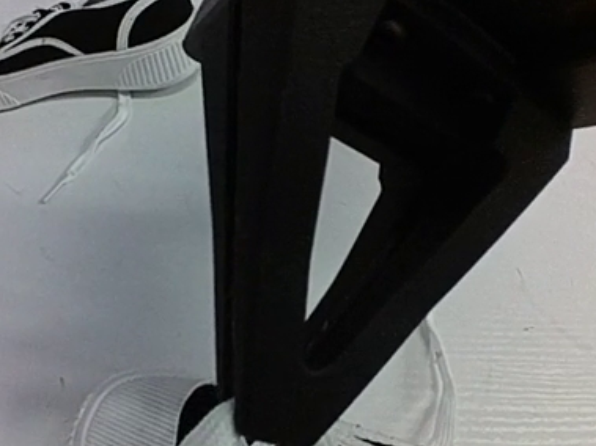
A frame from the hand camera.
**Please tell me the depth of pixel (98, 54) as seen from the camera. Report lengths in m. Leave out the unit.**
0.354

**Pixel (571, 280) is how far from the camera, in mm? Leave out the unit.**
279

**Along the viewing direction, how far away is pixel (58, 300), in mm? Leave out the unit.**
269

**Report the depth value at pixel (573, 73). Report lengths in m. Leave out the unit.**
0.081

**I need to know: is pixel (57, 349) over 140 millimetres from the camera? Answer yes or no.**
Yes.

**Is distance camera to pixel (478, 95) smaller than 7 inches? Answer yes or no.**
Yes.

